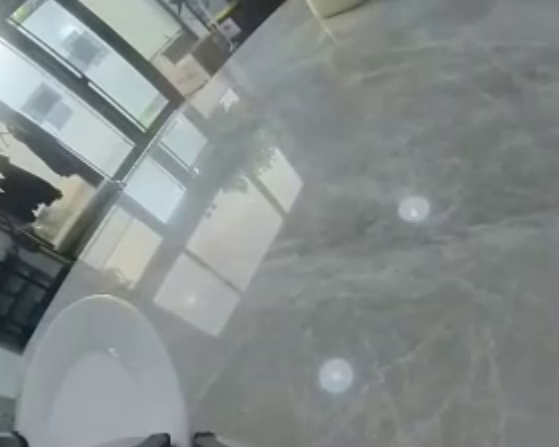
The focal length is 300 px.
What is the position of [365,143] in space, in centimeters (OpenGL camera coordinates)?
(6.8, 6.2, -24.3)

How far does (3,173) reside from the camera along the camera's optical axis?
209.6 centimetres

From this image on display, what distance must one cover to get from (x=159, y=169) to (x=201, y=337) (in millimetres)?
361

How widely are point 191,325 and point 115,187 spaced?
352.1 cm

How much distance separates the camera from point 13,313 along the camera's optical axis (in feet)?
6.681

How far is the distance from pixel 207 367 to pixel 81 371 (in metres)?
0.091

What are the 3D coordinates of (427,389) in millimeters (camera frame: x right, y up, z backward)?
(70, -69, -122)

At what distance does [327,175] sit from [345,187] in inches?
0.90

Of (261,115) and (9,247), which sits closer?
(261,115)

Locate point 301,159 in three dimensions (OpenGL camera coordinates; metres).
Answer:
(0.020, 0.057, -0.276)

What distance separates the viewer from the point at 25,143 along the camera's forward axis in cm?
243.4

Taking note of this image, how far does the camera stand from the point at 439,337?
135 millimetres

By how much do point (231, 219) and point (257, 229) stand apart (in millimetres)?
40

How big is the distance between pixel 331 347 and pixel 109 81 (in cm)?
414.8

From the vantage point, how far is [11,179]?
7.037 ft

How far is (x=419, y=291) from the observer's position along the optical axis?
15.4cm

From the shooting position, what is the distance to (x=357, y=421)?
0.126m

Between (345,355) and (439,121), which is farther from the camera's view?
(439,121)

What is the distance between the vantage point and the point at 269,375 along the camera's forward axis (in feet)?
0.531

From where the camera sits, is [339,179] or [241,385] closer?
[241,385]

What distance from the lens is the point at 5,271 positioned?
1.989 m

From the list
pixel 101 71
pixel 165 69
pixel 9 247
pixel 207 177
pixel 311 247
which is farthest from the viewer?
pixel 165 69

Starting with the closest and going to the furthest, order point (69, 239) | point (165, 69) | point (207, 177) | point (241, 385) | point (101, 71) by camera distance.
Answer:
1. point (241, 385)
2. point (207, 177)
3. point (69, 239)
4. point (101, 71)
5. point (165, 69)
